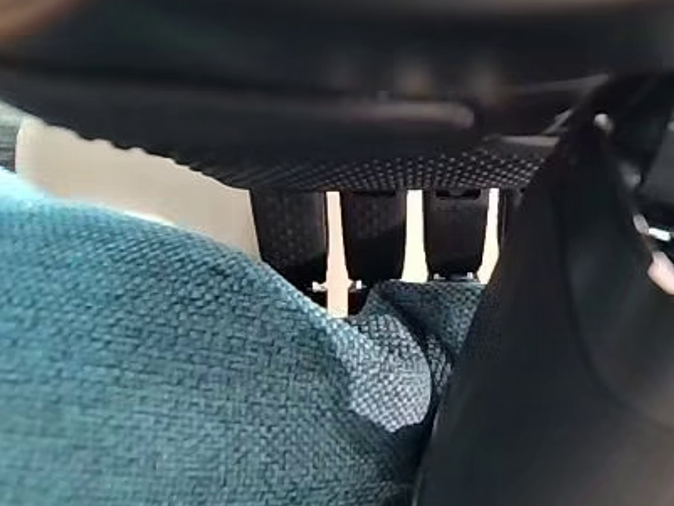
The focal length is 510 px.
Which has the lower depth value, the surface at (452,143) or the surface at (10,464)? the surface at (452,143)
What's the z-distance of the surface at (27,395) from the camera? approximately 4 in
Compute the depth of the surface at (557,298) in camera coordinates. approximately 3 in
